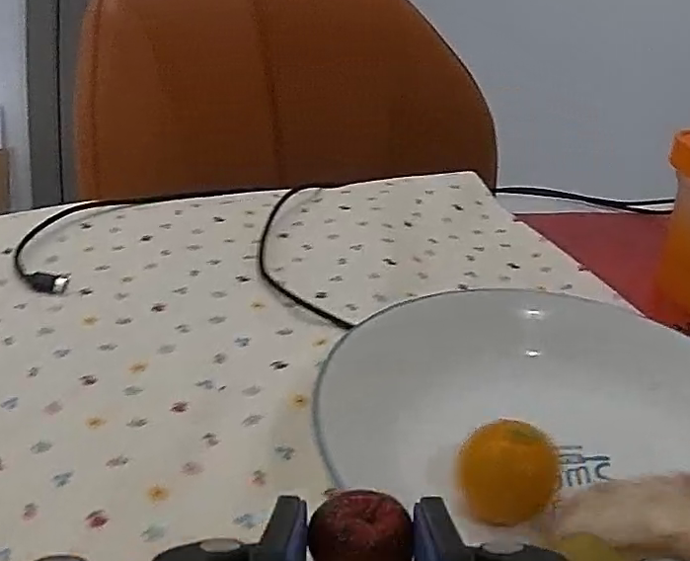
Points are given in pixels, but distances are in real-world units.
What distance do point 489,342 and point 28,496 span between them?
21.0 cm

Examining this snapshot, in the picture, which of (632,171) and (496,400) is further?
(632,171)

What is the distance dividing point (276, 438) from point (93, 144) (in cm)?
33.2

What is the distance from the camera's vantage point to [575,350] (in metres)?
0.338

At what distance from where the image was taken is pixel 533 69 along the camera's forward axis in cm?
133.1

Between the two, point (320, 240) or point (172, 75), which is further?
point (172, 75)

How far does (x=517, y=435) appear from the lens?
0.817 feet

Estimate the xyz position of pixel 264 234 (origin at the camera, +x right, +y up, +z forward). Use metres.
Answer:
(-0.051, 0.029, 0.462)

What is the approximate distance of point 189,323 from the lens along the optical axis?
1.207ft

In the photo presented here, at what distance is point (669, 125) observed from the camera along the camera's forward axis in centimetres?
103.2

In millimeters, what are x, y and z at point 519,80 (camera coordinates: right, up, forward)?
(337, 394, 1374)

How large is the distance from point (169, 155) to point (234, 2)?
195 mm

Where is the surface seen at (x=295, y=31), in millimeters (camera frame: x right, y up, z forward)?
(-50, 252, 713)

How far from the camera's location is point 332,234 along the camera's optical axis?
47.9 centimetres

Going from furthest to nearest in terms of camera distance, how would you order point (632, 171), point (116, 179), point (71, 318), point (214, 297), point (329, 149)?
1. point (632, 171)
2. point (329, 149)
3. point (116, 179)
4. point (214, 297)
5. point (71, 318)

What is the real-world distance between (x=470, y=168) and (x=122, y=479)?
1.990ft

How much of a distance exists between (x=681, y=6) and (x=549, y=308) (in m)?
0.858

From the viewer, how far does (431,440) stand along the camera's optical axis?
0.290 metres

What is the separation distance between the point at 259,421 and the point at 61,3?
4.762 ft

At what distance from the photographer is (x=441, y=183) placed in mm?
578

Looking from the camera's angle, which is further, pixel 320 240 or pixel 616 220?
pixel 616 220

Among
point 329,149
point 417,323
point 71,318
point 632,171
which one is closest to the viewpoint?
point 417,323

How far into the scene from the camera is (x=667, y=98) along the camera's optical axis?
102.9 centimetres
